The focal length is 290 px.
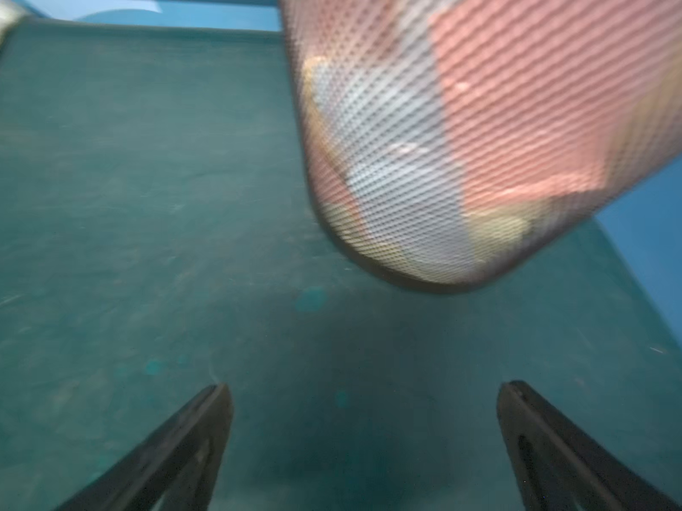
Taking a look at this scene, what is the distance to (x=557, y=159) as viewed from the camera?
0.306 ft

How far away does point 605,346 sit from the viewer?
7.17 inches

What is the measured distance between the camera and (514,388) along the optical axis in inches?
3.34

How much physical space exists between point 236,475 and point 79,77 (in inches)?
13.55

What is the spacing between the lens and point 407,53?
0.082 metres

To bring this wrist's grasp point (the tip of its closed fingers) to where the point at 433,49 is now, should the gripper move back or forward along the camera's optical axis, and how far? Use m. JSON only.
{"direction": "back", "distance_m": 0.018}

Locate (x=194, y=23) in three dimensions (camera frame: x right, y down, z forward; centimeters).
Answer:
(-17.0, -25.2, 33.5)

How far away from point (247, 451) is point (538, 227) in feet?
0.552

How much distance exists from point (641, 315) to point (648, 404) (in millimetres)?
60

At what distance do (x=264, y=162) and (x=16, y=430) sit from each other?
195 mm

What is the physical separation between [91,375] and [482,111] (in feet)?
0.686

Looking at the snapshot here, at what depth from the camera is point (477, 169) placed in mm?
102

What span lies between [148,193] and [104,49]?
0.204 m

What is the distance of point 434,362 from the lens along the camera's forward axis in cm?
17.0

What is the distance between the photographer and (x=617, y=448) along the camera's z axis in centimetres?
15.5

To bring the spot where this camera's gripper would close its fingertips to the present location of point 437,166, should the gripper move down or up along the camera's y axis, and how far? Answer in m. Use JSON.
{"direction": "up", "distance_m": 0.080}

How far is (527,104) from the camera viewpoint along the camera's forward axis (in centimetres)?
8.1

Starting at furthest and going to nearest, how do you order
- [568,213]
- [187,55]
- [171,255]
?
1. [187,55]
2. [171,255]
3. [568,213]

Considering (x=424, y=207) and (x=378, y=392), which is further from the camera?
(x=378, y=392)

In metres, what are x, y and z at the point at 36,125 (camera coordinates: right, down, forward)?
(-0.242, -0.097, 0.240)

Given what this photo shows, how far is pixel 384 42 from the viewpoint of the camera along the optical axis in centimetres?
8.3

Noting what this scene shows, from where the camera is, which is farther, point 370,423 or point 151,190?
point 151,190

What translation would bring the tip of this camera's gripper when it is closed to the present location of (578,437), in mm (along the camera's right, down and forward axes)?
(49, -6, -26)

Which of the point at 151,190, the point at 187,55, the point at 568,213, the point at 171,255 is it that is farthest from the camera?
the point at 187,55

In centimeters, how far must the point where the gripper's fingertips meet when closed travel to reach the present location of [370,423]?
6.7

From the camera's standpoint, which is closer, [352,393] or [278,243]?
[352,393]

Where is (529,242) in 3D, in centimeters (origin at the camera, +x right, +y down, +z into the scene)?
(9.4, -0.6, 13.8)
